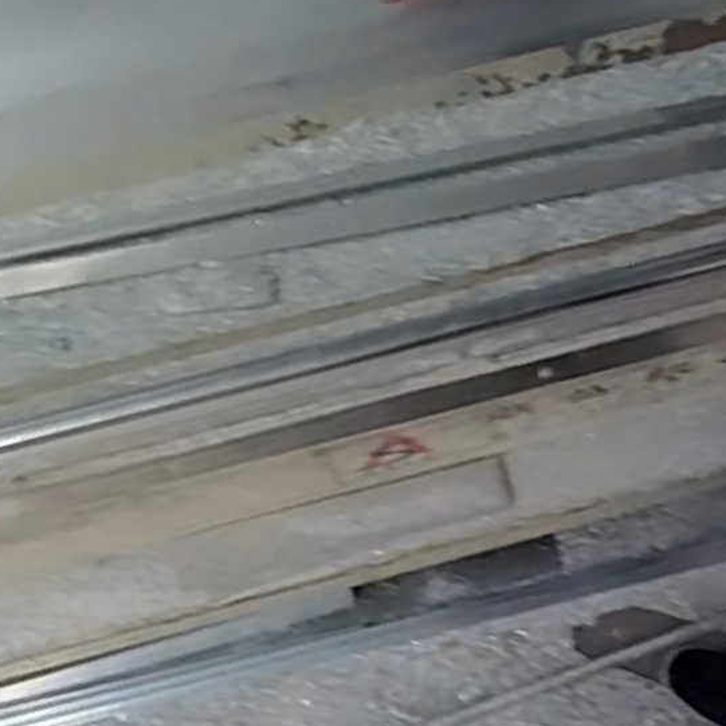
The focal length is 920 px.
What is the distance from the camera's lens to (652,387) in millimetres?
1138

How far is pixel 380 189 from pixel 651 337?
386mm

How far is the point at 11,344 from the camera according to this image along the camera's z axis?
110.0 centimetres

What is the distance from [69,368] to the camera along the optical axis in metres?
1.070

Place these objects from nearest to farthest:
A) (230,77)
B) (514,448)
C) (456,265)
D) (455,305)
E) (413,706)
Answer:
(230,77), (455,305), (456,265), (514,448), (413,706)

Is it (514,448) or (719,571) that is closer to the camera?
(514,448)

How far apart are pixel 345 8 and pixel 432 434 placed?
0.618m

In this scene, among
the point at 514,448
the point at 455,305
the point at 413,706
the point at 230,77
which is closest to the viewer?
the point at 230,77

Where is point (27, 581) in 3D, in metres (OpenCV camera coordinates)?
(-0.428, 0.279, 1.201)

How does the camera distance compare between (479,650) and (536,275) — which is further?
(479,650)

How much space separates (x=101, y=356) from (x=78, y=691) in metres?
0.601

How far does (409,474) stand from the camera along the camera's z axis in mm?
1199

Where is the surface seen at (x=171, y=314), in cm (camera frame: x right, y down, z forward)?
(-22.5, -5.7, 109.9)

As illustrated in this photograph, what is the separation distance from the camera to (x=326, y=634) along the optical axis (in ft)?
4.613

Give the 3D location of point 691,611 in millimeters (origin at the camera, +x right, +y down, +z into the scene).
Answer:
(496, 374, 1375)

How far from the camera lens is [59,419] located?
92.7 cm

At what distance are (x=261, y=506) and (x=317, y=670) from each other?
0.366 m

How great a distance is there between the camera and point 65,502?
99.3cm

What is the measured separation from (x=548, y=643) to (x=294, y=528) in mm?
465

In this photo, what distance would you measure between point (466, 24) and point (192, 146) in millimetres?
642

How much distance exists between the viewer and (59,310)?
3.666ft

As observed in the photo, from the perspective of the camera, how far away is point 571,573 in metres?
1.410

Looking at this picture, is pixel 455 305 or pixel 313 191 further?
pixel 313 191
